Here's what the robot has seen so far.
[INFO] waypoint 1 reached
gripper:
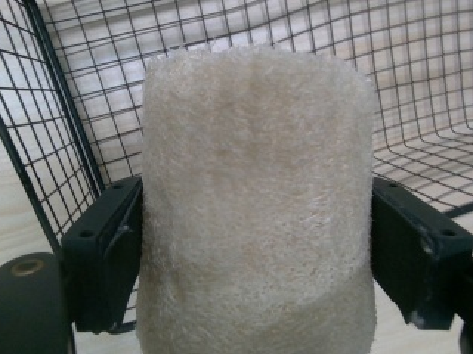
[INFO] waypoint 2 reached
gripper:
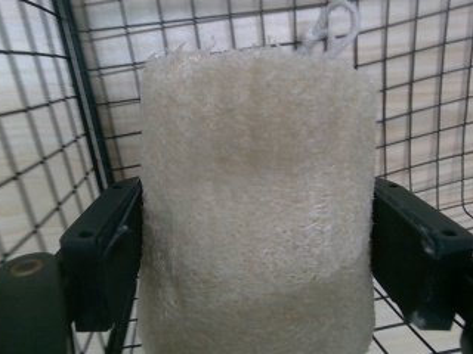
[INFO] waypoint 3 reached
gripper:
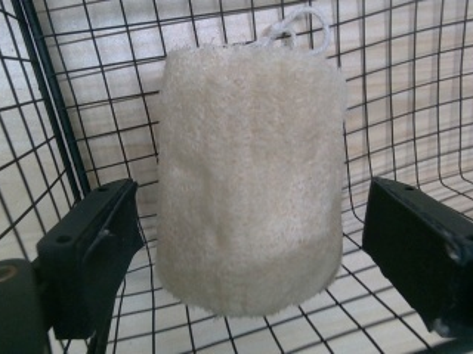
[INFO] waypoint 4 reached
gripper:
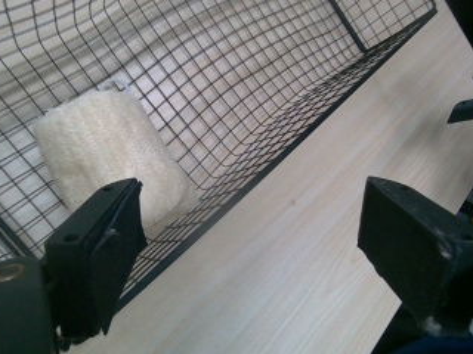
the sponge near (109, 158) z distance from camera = 153mm.
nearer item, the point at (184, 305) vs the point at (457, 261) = The point at (457, 261).
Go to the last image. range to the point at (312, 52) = 315mm.
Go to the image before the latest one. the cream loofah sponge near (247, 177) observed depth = 87mm.
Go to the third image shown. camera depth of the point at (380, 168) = 169mm.
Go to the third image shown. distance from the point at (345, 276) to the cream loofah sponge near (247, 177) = 125mm.
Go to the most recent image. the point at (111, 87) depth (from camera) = 221mm.
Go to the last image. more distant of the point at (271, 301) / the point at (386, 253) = The point at (271, 301).
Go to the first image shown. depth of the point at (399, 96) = 223mm.
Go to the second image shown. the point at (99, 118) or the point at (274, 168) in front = The point at (274, 168).
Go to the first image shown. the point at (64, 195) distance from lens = 181mm.
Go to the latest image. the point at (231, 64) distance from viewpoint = 270mm.
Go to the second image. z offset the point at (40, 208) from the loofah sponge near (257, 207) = 60mm.
